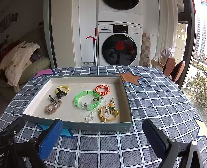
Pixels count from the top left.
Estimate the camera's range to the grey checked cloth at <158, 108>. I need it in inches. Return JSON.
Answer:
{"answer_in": 9.9}
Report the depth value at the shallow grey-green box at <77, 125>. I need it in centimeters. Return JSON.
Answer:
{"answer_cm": 18.1}
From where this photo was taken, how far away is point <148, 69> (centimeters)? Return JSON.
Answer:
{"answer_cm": 50.6}
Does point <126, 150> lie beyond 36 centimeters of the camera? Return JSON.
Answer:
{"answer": false}
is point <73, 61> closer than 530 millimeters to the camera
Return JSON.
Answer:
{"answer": false}
